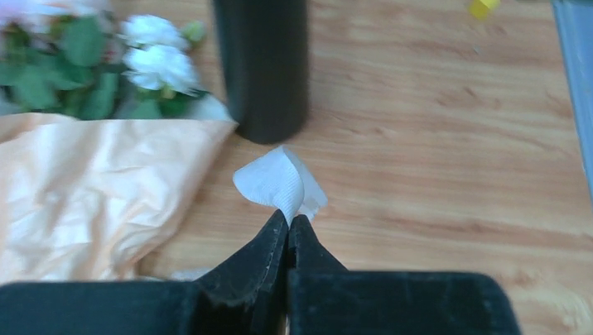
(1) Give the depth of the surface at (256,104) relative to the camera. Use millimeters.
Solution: ~347 mm
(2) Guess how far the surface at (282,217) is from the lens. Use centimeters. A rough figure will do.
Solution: ~13 cm
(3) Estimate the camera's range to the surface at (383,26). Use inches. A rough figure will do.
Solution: ~20 in
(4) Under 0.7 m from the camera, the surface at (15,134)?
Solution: Yes
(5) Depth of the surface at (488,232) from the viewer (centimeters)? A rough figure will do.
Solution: ~40 cm
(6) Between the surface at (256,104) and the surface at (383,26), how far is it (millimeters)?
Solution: ~258 mm
